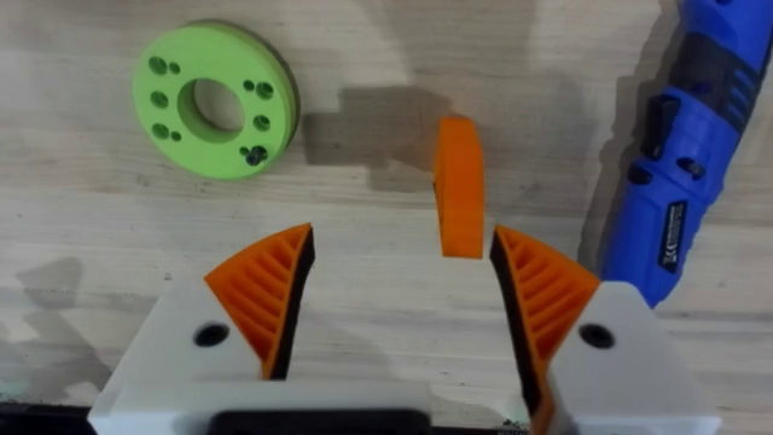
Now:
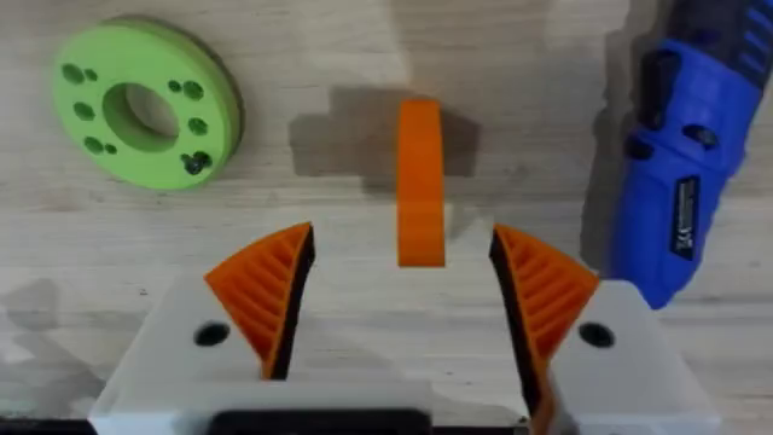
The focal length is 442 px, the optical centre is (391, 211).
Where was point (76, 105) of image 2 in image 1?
[153, 94]
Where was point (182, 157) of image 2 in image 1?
[241, 150]
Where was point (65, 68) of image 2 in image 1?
[152, 60]
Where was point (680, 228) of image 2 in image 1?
[668, 245]
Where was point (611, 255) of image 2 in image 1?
[605, 266]
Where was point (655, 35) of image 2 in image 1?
[659, 83]
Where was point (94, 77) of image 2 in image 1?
[177, 71]
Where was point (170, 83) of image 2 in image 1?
[245, 83]
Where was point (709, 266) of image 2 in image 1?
[684, 284]
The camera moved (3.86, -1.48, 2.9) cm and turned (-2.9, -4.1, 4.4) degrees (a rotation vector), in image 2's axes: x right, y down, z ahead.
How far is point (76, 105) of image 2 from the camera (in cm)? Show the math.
Same point in image 1: (153, 94)
Lens distortion: small
Corrected for the turn = (153, 94) rotated by (2.9, 4.1, -4.4) degrees = (181, 92)
Shift in x = 181 - 76 = 105 px
Pixels from centre = 181 - 391 = -210 px
Depth = (focal length * move right - pixels from centre * move ahead) / shift = (442 * 3.86 - (-210) * 2.9) / 105 = (1706.12 - (-609)) / 105 = 2315.12 / 105 = 22.0 cm
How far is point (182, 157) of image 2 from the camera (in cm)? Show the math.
Same point in image 1: (241, 150)
Lens distortion: small
Corrected for the turn = (241, 150) rotated by (2.9, 4.1, -4.4) degrees = (269, 139)
Shift in x = 269 - 182 = 87 px
Pixels from centre = 269 - 391 = -122 px
Depth = (focal length * move right - pixels from centre * move ahead) / shift = (442 * 3.86 - (-122) * 2.9) / 87 = (1706.12 - (-353.8)) / 87 = 2059.92 / 87 = 23.7 cm
